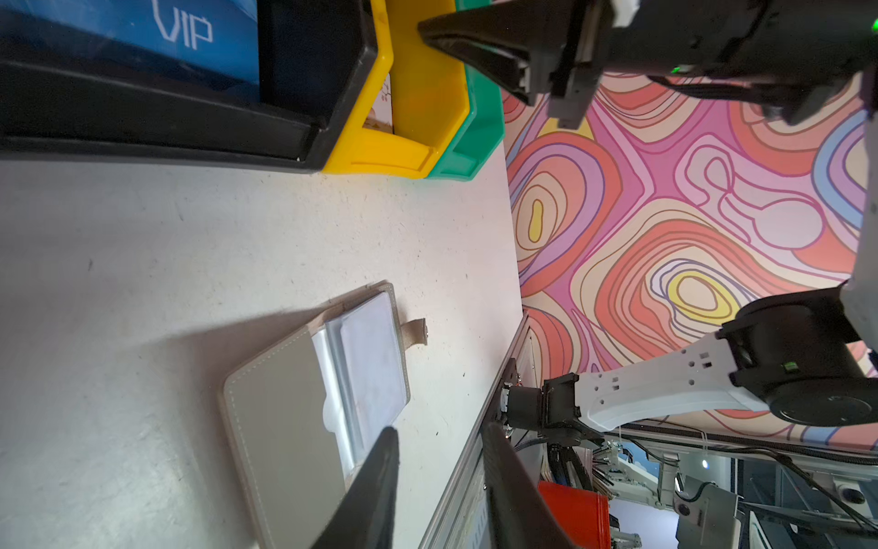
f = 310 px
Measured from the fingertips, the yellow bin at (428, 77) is 24.7cm away.
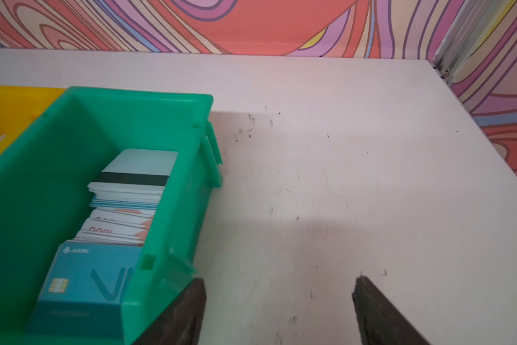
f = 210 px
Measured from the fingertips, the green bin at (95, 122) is 20.7cm away.
